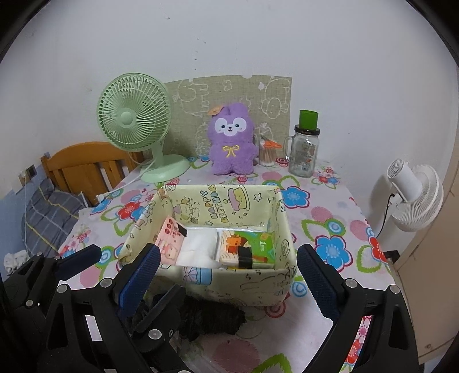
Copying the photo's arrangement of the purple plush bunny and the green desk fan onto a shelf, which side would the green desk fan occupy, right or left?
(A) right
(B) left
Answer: B
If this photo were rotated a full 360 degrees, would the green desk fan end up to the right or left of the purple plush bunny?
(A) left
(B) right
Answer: A
